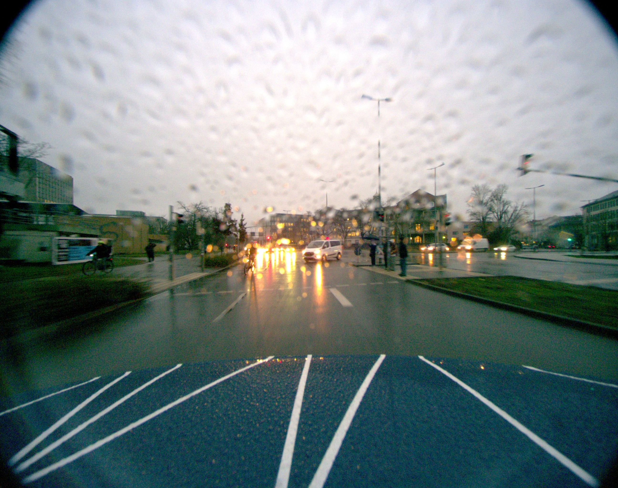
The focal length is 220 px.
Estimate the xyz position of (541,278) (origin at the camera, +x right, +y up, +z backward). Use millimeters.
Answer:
(10043, -1407, -9436)

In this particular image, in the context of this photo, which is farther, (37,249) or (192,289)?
(37,249)

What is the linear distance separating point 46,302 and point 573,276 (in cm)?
1799

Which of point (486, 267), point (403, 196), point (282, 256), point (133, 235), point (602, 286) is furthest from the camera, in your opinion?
point (403, 196)

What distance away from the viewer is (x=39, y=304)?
440 centimetres

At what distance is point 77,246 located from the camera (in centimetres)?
1463

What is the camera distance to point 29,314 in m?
4.13

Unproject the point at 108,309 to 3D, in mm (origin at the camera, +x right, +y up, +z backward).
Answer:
(-5313, -1658, -5722)

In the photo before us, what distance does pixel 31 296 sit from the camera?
4.57m

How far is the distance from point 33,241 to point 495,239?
88.0 meters

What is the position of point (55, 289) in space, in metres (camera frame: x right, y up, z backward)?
(-5.97, -1.00, -5.09)

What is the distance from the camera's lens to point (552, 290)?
21.1 feet

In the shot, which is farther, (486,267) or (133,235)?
(133,235)

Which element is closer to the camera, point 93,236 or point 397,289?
point 397,289

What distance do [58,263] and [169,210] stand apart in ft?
32.9

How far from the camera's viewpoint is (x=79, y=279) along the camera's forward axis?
560cm

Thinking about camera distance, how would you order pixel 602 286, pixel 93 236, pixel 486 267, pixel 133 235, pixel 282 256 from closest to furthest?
pixel 602 286
pixel 486 267
pixel 93 236
pixel 282 256
pixel 133 235

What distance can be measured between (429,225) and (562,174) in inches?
2378

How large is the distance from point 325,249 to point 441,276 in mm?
9984

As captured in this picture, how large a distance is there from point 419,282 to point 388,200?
237ft

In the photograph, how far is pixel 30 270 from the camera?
11897mm

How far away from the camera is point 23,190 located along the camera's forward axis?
18575 millimetres

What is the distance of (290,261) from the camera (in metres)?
22.4
